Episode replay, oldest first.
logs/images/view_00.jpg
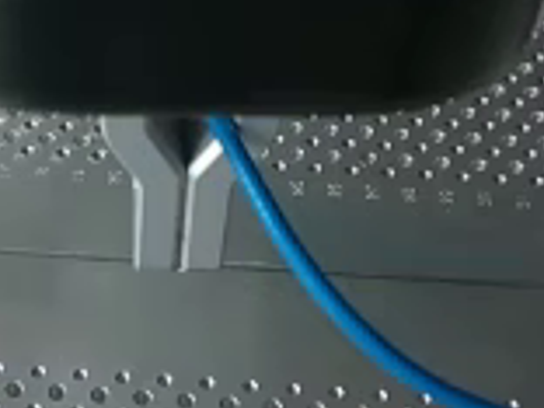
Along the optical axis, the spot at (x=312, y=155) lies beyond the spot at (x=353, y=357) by 8.1 centimeters.
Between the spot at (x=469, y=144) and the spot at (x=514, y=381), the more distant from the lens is the spot at (x=469, y=144).
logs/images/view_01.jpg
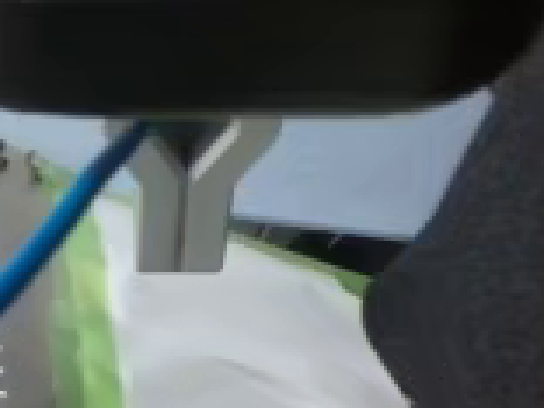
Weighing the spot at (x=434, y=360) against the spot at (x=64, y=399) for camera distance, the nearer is the spot at (x=64, y=399).
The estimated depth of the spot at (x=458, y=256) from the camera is 87.7 centimeters.
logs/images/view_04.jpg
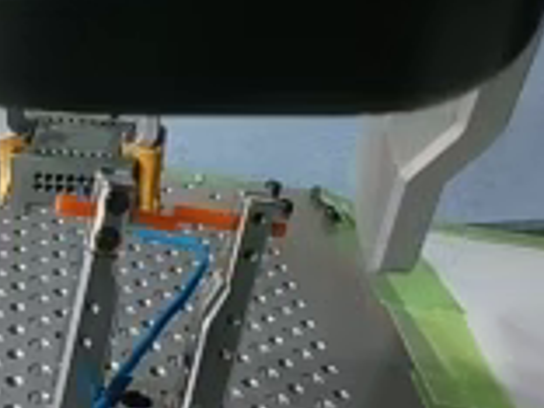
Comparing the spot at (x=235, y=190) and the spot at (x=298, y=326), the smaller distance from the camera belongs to the spot at (x=298, y=326).
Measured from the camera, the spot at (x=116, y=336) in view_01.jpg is 65.4 centimeters away.
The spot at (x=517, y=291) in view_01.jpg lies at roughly 81.5 centimeters from the camera.
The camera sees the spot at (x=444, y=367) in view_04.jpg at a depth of 51.1 centimeters.
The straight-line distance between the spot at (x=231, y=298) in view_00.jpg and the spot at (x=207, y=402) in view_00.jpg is 6.1 centimeters.
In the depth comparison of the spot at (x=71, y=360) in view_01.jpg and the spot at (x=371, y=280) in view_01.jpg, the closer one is the spot at (x=71, y=360) in view_01.jpg.
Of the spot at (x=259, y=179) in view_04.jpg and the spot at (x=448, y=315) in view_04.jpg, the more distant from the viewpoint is the spot at (x=259, y=179) in view_04.jpg.
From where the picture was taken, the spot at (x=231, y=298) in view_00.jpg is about 53.1 centimeters away.
